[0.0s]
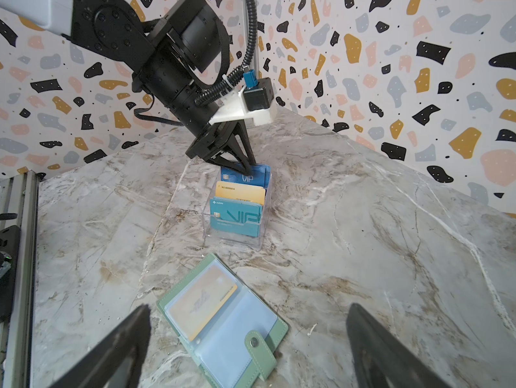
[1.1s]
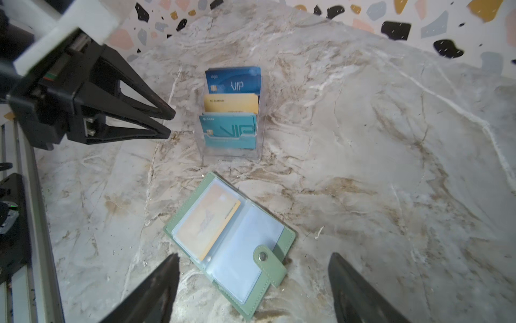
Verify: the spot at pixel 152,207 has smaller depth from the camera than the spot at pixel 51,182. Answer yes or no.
yes

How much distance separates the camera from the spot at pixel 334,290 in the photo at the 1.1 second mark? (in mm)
Close to 88 mm.

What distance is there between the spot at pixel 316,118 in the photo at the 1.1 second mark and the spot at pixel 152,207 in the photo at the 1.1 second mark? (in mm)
Around 304 mm.

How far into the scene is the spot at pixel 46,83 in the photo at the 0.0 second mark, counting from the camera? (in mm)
Estimated at 497 mm.

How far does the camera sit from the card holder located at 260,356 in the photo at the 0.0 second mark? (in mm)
About 247 mm from the camera.

